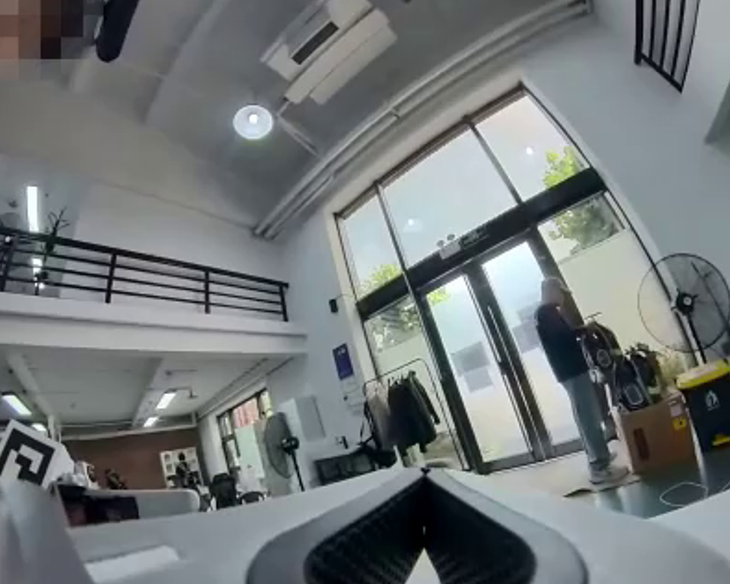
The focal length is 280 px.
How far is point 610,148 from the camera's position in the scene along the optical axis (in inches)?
80.54

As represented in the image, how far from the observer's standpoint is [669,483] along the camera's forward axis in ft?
2.635

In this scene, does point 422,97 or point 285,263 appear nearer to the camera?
point 422,97

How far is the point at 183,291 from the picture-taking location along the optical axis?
3.766 m

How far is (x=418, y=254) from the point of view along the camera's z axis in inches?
146.91

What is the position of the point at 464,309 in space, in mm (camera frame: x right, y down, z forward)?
(1160, 191, 3132)

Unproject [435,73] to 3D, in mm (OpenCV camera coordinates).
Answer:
(773, -2904, 3191)

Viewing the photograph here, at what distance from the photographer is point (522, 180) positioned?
9.645 ft

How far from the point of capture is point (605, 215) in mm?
2241

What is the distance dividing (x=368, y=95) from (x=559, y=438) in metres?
5.435

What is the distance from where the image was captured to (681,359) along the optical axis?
1471 mm

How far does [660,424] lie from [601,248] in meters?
1.829

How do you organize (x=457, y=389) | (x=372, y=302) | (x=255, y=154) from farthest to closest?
(x=255, y=154) > (x=372, y=302) > (x=457, y=389)

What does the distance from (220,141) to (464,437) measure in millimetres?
5741

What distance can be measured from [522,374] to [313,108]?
4.837m

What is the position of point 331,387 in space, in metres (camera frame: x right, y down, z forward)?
(-0.503, 1.336, 3.884)

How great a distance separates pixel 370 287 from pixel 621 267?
322.9 centimetres

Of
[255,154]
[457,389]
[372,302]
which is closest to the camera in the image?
[457,389]

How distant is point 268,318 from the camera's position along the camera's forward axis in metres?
4.582

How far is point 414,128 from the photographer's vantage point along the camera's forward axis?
149.01 inches

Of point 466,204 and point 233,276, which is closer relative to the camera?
point 466,204

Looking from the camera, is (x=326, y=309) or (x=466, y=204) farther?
(x=326, y=309)

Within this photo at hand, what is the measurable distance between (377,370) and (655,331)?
10.917 ft
